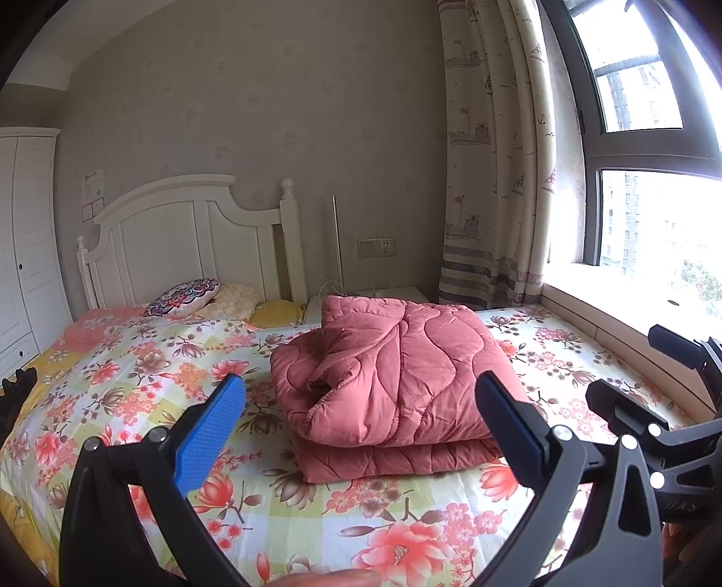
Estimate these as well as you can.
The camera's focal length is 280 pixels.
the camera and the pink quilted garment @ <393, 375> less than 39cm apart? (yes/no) yes
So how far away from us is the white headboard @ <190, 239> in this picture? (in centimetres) The camera is separated from the white headboard @ <190, 239> by 118.5cm.
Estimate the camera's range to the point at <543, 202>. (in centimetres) The point at <543, 202> lies at roughly 56.7cm from the camera.
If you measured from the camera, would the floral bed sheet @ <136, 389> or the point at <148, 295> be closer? From the camera's viewpoint, the closer of the floral bed sheet @ <136, 389> and the point at <148, 295> is the floral bed sheet @ <136, 389>.
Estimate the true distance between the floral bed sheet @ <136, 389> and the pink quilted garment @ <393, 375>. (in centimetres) The estimated distance from the pink quilted garment @ <393, 375> to the floral bed sheet @ <136, 389> is 43.5cm.
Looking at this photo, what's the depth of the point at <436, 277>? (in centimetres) The camera sees the point at <436, 277> at a depth of 136.7cm.
